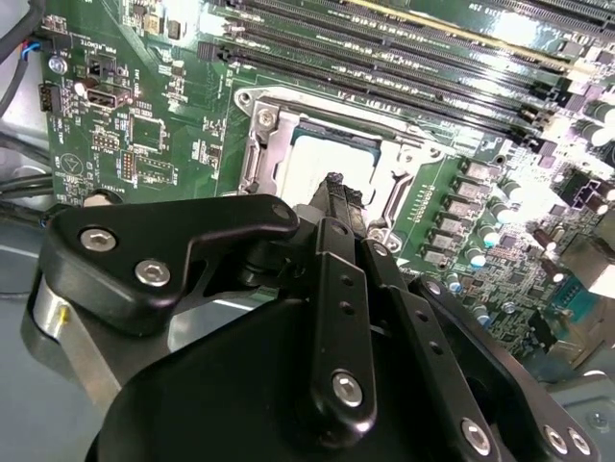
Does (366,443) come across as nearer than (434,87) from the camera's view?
Yes

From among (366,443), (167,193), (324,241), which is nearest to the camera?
(366,443)

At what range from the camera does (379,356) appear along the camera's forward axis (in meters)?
0.084

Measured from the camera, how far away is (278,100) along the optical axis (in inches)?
6.88

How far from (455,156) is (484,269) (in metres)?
0.073

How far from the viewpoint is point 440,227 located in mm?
198

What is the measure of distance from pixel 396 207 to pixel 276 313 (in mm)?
128

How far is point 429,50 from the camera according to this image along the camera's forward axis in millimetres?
160

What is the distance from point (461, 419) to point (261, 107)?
5.81 inches

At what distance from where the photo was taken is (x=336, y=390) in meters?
0.061

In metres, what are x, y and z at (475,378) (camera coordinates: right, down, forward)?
(0.043, 0.038, 0.097)

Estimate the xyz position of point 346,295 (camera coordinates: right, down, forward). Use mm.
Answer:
(9, 15, 86)

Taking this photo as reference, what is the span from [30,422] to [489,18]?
256 millimetres

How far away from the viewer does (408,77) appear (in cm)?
16.6

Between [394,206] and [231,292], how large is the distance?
0.379ft

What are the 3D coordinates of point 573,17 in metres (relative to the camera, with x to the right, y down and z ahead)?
(0.102, -0.081, 0.144)

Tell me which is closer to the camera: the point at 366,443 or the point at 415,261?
the point at 366,443

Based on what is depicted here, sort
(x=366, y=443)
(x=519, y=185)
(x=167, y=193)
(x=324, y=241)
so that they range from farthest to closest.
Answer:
(x=167, y=193) > (x=519, y=185) > (x=324, y=241) > (x=366, y=443)

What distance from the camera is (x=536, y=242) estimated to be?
205 millimetres

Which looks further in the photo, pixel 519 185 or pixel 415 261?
pixel 415 261

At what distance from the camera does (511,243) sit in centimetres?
20.5

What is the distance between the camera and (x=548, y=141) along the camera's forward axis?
0.160 m

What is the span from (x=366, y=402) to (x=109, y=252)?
5.3 cm
